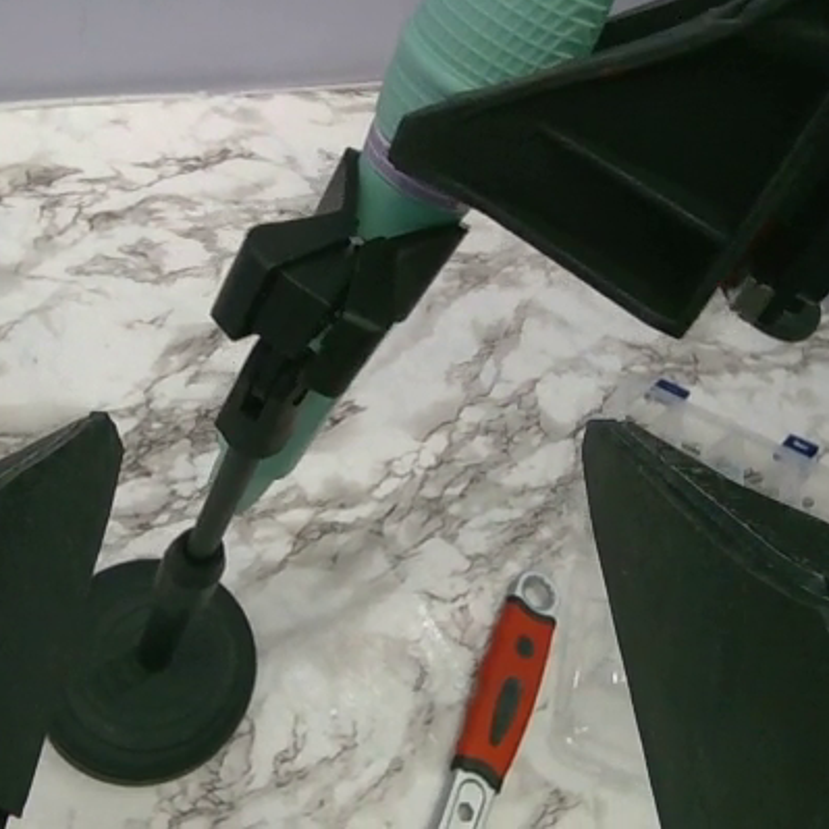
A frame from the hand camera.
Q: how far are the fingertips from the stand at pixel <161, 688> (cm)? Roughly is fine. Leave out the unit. 31
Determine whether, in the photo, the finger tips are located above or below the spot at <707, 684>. above
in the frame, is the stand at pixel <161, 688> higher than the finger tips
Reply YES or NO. NO
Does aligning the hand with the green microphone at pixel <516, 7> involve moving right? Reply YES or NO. YES
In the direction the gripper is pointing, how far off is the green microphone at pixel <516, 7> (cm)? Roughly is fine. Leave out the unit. 9
